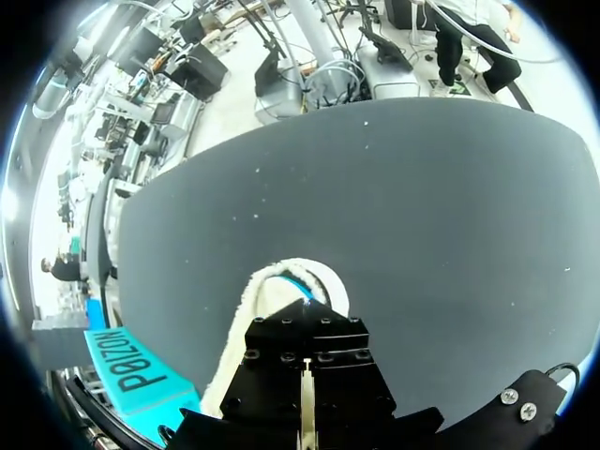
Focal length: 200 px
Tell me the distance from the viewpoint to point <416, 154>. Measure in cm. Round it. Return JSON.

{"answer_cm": 15}

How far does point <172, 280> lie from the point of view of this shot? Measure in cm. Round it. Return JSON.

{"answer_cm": 25}

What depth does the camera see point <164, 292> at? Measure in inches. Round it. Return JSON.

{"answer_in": 10}

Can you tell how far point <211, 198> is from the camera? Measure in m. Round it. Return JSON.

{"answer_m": 0.23}

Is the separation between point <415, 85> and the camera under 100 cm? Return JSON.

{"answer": true}

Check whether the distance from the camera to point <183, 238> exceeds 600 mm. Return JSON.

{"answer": false}

